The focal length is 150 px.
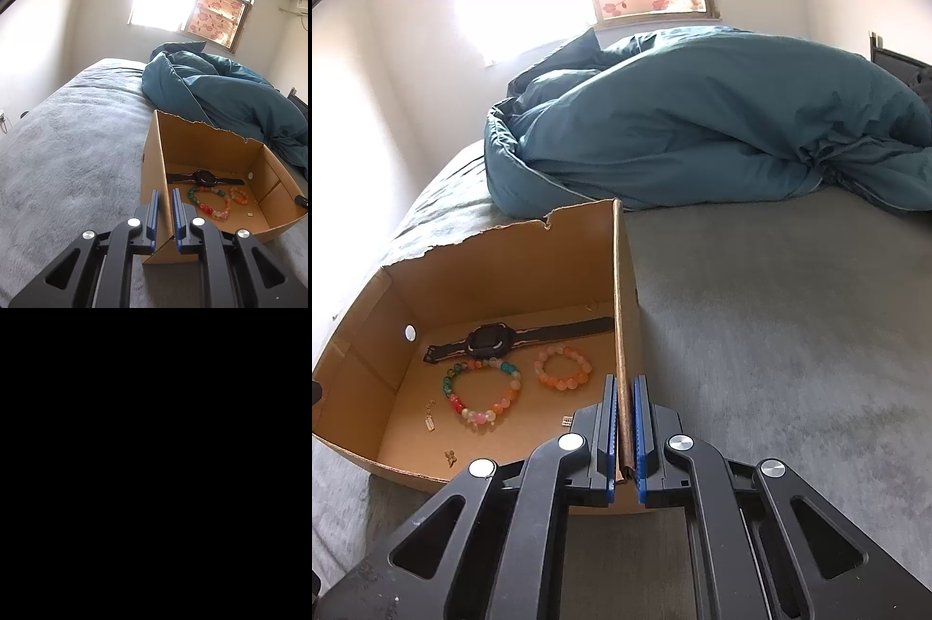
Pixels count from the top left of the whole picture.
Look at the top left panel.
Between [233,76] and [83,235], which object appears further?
[233,76]

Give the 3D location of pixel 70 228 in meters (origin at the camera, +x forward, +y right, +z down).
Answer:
(0.156, -0.115, 0.099)

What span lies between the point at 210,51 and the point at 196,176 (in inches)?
74.91

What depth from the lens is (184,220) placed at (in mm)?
80

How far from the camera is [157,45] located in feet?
4.635

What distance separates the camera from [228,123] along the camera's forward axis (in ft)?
1.596

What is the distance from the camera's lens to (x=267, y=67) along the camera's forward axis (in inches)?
54.06

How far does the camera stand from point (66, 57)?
1.293m

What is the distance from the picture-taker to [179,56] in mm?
599

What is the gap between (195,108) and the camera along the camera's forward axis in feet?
1.545

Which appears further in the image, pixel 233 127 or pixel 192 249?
pixel 233 127

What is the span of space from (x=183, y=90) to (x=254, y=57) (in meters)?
1.937

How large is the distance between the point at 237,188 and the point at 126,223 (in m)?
0.319

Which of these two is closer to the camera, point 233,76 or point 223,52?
point 233,76

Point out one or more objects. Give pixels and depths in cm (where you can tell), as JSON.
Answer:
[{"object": "wall socket", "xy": [0, 116]}, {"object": "open cardboard box", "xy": [210, 147], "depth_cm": 29.9}, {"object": "black watch", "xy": [205, 176], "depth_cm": 29.1}, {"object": "crumpled teal duvet", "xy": [222, 95], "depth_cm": 44.5}, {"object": "orange bead bracelet", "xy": [241, 201]}, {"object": "multicoloured bead bracelet", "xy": [205, 208]}]

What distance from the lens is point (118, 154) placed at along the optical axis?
0.294m

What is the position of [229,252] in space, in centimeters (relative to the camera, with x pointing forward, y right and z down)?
(6.0, 4.1, 5.6)

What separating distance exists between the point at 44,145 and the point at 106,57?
1.752m
